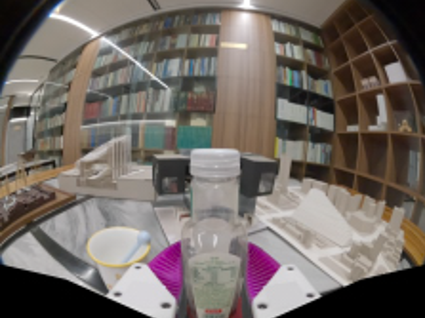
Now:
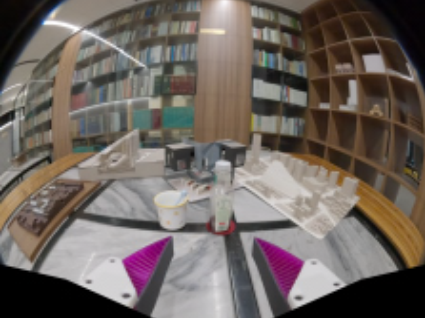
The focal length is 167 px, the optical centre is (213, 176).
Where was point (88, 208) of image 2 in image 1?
[45, 223]
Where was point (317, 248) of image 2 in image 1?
out of view
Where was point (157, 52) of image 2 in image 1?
[174, 65]
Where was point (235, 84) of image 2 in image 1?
[258, 104]
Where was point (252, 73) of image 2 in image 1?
[276, 92]
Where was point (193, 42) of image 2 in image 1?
[213, 56]
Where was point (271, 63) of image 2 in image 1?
[296, 82]
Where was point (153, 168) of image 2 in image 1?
[140, 188]
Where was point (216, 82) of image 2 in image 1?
[237, 101]
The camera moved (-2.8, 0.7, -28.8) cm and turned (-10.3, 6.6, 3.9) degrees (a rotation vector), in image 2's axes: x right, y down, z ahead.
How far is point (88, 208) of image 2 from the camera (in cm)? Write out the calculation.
Same point in image 1: (45, 223)
Lens distortion: too large to triangulate
Depth ≈ 52.2 cm
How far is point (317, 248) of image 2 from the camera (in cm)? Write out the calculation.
Same point in image 1: out of view, so can't triangulate
Depth ≈ 38.9 cm
